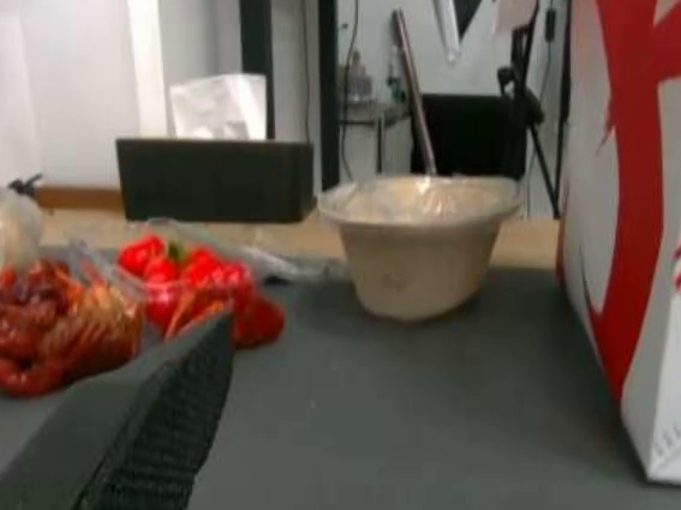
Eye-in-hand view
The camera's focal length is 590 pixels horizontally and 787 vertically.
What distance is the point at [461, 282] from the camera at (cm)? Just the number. 43.4
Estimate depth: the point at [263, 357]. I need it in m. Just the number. 0.395
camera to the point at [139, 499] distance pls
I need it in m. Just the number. 0.088
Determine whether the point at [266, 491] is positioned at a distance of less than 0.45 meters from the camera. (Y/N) Y
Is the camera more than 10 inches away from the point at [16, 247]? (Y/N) Y
